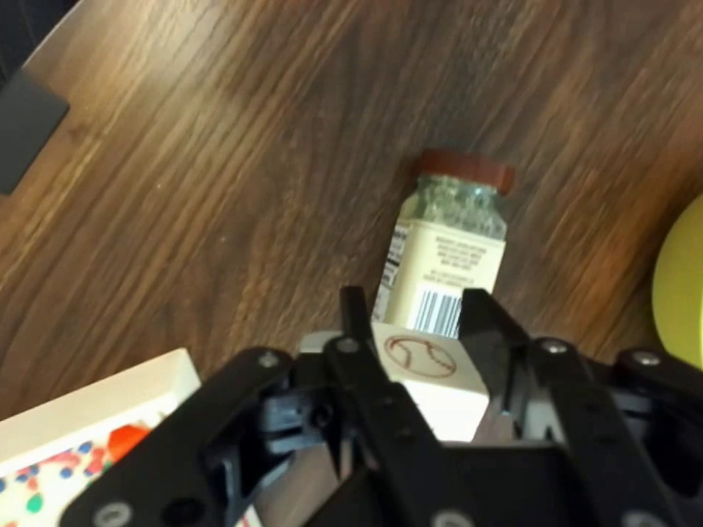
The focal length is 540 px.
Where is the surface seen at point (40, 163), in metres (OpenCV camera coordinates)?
(-0.141, -0.045, 0.234)

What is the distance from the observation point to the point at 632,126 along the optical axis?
0.975 feet

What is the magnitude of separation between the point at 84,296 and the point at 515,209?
220 millimetres

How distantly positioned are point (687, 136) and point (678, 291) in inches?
3.62

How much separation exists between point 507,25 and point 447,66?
0.037 meters

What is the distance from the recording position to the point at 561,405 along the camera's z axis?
0.099 metres

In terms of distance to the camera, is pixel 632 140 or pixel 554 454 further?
pixel 632 140

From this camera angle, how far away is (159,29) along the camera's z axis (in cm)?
23.9

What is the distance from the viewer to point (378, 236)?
274mm

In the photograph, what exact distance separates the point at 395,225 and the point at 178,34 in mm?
137

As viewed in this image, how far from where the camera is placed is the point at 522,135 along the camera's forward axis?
0.284 m

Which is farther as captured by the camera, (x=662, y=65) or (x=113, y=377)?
(x=662, y=65)

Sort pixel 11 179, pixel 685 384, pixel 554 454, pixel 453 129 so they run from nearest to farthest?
pixel 554 454 < pixel 685 384 < pixel 11 179 < pixel 453 129

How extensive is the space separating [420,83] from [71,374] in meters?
0.221

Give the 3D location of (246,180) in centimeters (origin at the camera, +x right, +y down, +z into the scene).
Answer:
(-5.1, -4.0, 25.6)

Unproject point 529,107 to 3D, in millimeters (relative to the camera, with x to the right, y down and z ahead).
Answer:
(90, -80, 283)

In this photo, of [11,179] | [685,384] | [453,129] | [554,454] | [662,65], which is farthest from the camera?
[662,65]

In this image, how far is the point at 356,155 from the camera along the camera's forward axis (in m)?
0.266

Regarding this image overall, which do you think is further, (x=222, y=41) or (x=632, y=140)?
(x=632, y=140)

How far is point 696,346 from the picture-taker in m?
0.251

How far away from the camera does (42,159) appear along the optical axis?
23.4 cm

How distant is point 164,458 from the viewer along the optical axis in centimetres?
8.7

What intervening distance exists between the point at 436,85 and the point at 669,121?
0.132m
